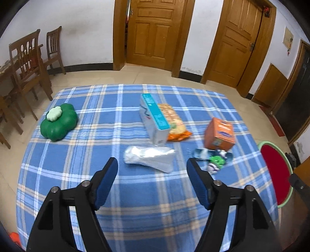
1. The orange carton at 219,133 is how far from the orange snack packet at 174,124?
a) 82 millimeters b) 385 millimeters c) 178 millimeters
a)
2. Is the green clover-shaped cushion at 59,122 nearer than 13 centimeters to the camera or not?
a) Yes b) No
b)
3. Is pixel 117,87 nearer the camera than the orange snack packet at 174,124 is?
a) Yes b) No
b)
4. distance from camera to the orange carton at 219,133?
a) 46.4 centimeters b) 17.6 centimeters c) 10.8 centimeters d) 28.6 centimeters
b)
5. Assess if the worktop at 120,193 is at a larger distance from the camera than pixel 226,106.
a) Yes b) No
b)
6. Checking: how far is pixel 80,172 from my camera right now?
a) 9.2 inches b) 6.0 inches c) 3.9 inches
b)
